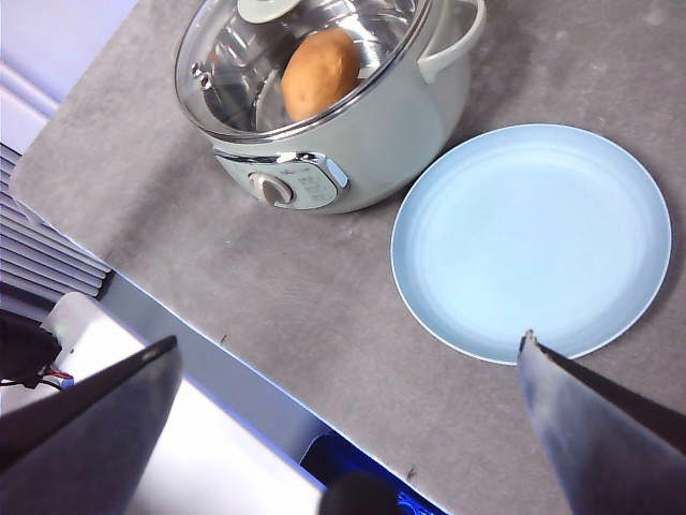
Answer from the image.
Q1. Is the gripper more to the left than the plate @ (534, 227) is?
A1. yes

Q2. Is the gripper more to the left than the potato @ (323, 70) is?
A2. no

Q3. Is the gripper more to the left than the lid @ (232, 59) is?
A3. no

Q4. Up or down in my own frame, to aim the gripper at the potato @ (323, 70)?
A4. You'd move up.

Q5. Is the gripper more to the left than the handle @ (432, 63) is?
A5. yes

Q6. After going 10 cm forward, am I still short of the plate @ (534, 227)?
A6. yes

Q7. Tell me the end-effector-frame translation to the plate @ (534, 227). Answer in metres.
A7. Move 0.147 m to the right, 0.047 m down and 0.254 m forward.

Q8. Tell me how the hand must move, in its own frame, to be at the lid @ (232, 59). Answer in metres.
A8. The hand-frame displacement from the fingertips to the lid @ (232, 59) is 0.115 m to the left, 0.080 m up and 0.394 m forward.

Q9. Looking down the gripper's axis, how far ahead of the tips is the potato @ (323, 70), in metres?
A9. About 0.331 m along the axis.

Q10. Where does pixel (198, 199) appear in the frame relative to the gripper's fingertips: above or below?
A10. In the frame, pixel (198, 199) is above the gripper's fingertips.

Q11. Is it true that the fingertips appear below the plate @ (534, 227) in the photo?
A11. Yes.

